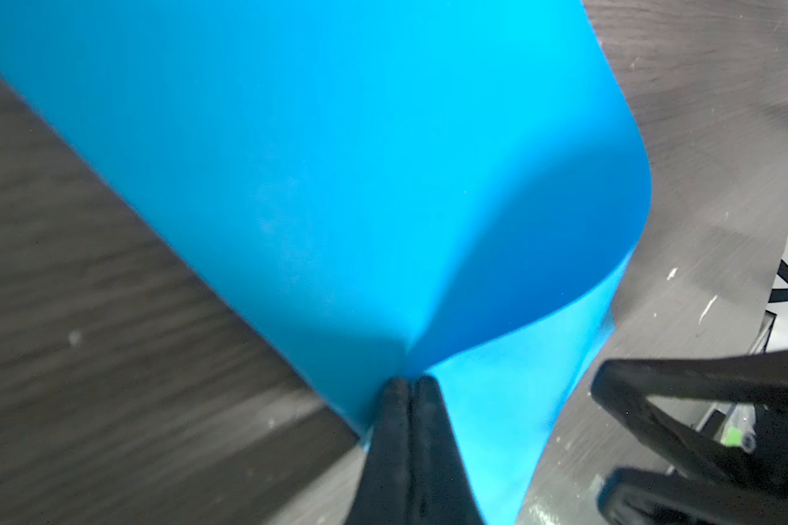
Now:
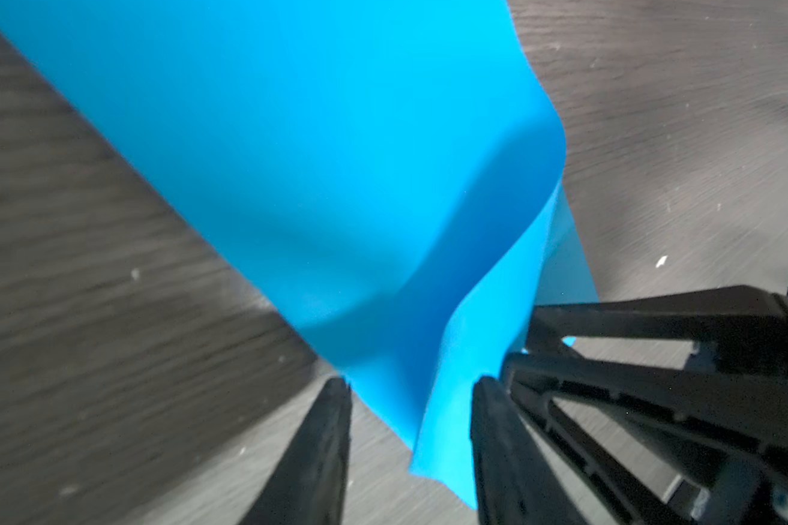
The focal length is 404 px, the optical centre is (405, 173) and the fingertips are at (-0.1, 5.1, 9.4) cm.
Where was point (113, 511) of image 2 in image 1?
out of view
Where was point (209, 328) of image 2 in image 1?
[180, 396]
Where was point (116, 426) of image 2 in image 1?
out of view
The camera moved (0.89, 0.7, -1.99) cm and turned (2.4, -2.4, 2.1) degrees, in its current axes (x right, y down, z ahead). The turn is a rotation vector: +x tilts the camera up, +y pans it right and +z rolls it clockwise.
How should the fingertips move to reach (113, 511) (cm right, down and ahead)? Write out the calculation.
In image 1: out of view, so can't triangulate
Estimated depth ≈ 8.1 cm
Right of the camera ≈ -5.9 cm
Down from the camera ≈ 6.3 cm
From the fingertips = (right, down, depth) - fingertips = (-5.9, 6.3, 8.1) - (-0.1, 5.1, 9.4) = (-5.8, 1.2, -1.3) cm
Is that point where the fingertips would close? no
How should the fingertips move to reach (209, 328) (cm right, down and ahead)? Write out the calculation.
In image 1: (180, 396)
Lens distortion: small
Corrected for the turn = (180, 396) rotated by (-2.4, 2.4, -2.1) degrees = (205, 421)
Shift in y = 421 - 328 = 93 px
Pixels from centre = 421 - 173 = 248 px
Depth = (focal length * move down - pixels from centre * move ahead) / shift = (404 * 0.7 - 248 * (-1.99)) / 93 = (282.8 - (-493.52)) / 93 = 776.32 / 93 = 8.3 cm
Right of the camera ≈ -4.1 cm
Down from the camera ≈ 3.0 cm
From the fingertips = (right, down, depth) - fingertips = (-4.1, 3.0, 8.3) - (-0.1, 5.1, 9.4) = (-4.0, -2.1, -1.1) cm
Is that point where the fingertips would close? no
